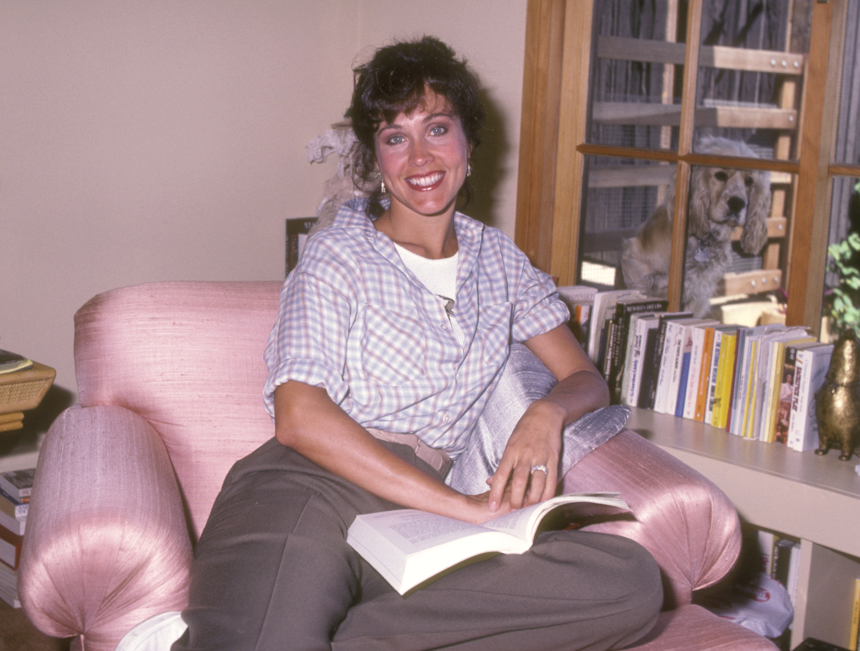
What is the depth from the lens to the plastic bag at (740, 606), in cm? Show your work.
Edges: (697, 595), (782, 634)
Actual size across the view ≈ 20.6 cm
Apparent size = √((782 − 697)² + (634 − 595)²) = 94 px
Focal length ≈ 820 px
Depth = focal length × actual size ÷ apparent size = 820 × 20.6 ÷ 94 = 179.7 cm
